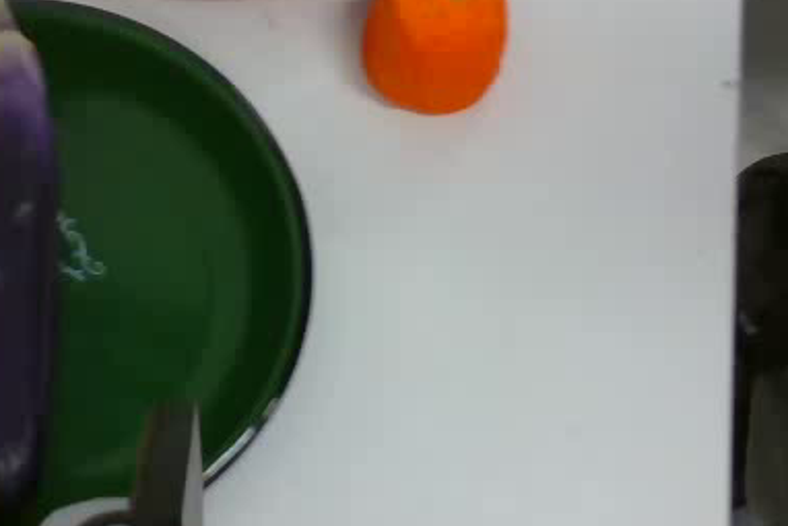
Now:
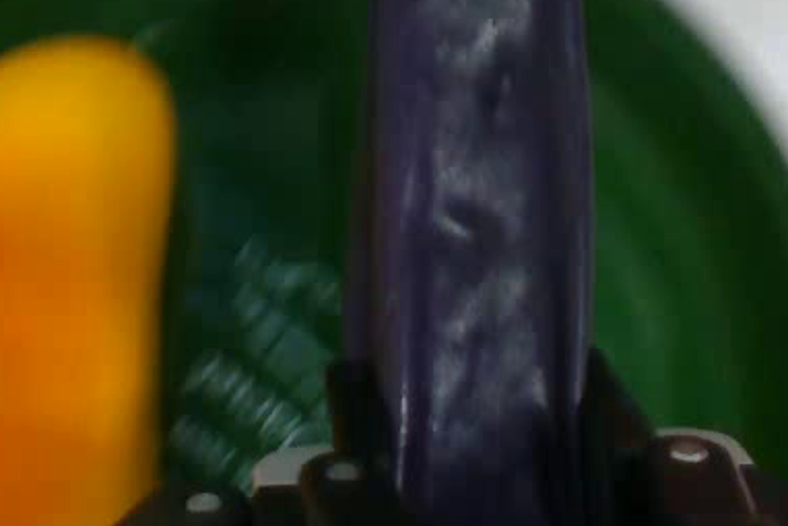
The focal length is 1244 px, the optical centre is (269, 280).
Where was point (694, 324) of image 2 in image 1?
[233, 219]
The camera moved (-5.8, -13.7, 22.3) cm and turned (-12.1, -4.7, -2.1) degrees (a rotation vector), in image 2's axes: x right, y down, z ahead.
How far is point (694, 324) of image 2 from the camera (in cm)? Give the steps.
Match in image 1: (233, 219)
Lens distortion: small
Without the rotation = (233, 219) rotated by (12.1, 4.7, 2.1) degrees = (343, -51)
Disparity in y = -51 - 324 = -375 px
Pixels from centre = -51 - 280 = -331 px
Depth = (focal length · move down - pixels from centre · move ahead) / disparity = (1244 · (-13.7) - (-331) · 22.3) / (-375) = (-17042.8 - (-7381.3)) / (-375) = -9661.5 / (-375) = 25.8 cm
